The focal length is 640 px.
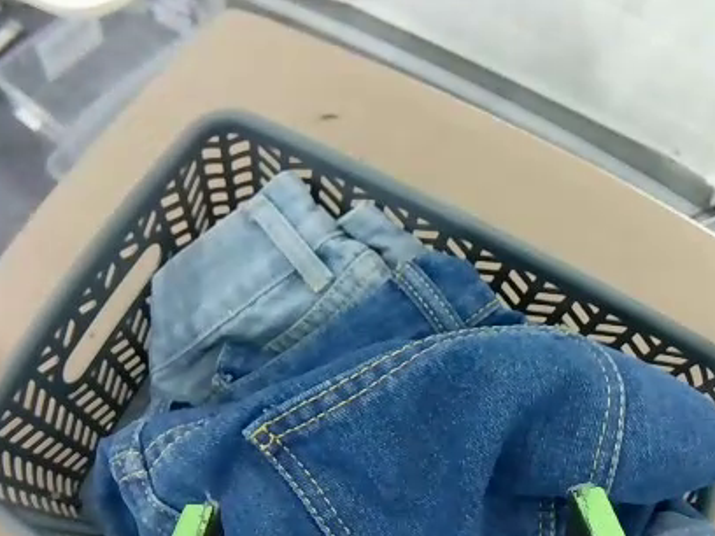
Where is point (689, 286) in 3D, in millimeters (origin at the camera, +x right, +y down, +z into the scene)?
(253, 12, 443)

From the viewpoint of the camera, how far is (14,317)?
37.4 centimetres

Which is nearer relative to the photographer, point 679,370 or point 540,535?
point 540,535

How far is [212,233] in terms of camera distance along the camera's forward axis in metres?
0.306

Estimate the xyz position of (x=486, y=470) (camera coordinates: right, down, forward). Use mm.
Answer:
(40, 62, 188)

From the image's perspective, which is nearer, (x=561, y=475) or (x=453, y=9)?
(x=561, y=475)

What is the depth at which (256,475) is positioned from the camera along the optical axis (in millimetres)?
210

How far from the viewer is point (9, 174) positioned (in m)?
1.444

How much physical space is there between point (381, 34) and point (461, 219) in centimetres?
158.6

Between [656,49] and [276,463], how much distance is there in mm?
1484

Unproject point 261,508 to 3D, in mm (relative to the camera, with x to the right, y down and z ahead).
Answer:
(-32, 80, 201)

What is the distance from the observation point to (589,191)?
0.469 m

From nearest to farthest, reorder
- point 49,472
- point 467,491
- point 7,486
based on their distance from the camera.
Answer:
point 467,491, point 7,486, point 49,472

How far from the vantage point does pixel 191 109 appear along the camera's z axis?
18.35 inches

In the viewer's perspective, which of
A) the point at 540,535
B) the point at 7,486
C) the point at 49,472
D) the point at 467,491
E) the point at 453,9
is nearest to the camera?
the point at 467,491

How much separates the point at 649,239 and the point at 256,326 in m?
0.319

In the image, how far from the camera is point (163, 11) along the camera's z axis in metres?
1.643

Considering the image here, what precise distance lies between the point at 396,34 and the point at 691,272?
144.5 centimetres

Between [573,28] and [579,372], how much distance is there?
57.64 inches

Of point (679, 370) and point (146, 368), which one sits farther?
point (146, 368)

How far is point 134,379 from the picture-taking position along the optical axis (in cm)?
35.0

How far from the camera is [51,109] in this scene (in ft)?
4.688

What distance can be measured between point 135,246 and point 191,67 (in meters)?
0.244
